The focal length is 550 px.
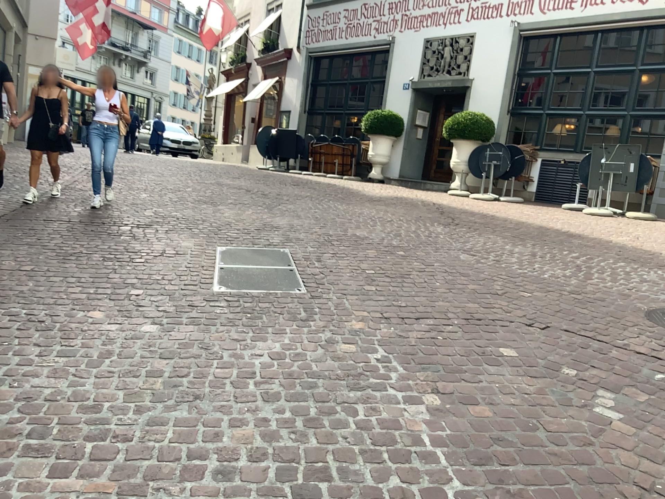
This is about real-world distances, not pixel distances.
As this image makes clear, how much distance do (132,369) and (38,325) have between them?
2.61 feet

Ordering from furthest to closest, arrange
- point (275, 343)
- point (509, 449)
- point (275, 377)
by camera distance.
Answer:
1. point (275, 343)
2. point (275, 377)
3. point (509, 449)

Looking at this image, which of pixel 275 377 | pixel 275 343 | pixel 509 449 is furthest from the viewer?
pixel 275 343

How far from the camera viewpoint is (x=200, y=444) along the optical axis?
82.2 inches

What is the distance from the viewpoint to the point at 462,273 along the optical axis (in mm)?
4855

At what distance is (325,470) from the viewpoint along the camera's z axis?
6.54 feet

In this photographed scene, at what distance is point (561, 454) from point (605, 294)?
2.77 metres

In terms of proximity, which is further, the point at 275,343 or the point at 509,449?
the point at 275,343

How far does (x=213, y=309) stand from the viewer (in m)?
3.49

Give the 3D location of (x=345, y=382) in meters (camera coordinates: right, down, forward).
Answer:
(0.09, 0.64, 2.68)

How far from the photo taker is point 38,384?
243 centimetres

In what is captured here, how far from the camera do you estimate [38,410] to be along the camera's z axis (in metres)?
2.23

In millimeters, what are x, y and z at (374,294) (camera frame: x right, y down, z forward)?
(347, 326, 4102)

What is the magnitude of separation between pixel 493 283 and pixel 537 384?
1.87m

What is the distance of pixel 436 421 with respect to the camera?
94.8 inches

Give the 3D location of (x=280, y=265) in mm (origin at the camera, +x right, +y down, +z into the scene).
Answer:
(-390, 128, 4621)

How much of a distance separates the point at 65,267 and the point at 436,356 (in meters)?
2.77

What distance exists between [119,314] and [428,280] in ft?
7.96

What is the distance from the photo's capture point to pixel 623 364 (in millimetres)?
3166

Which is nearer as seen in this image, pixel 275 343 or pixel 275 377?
pixel 275 377

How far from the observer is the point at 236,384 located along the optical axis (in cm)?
256

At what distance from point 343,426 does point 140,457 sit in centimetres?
80
